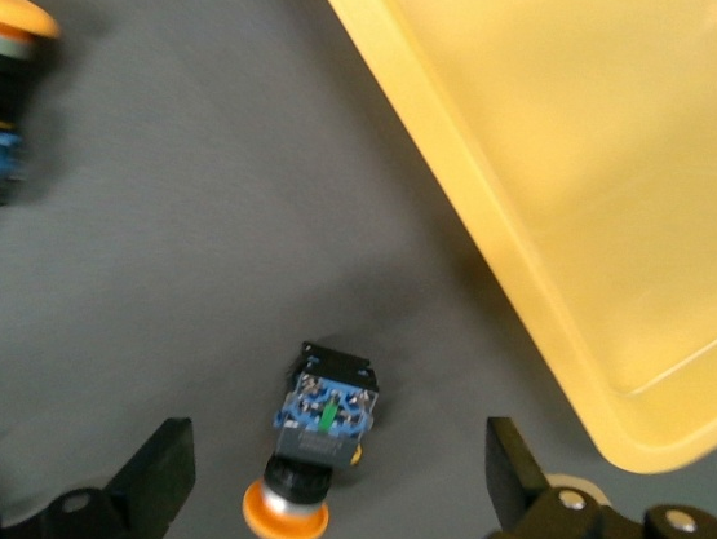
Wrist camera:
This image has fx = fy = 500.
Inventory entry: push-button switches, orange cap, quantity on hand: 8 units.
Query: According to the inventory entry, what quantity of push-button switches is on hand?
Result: 8 units
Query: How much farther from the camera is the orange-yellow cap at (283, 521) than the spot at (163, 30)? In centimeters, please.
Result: 3.6 centimeters
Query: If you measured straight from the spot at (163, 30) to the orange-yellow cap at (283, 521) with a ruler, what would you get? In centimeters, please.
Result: 19.9 centimeters
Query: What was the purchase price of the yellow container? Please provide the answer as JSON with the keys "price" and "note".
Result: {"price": null, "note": "The purchase price cannot be determined from the photo."}
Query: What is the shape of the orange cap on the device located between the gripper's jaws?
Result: The orange cap is round.
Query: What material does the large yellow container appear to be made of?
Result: The container appears to be made of plastic.
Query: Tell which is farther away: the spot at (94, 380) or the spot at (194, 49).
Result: the spot at (94, 380)
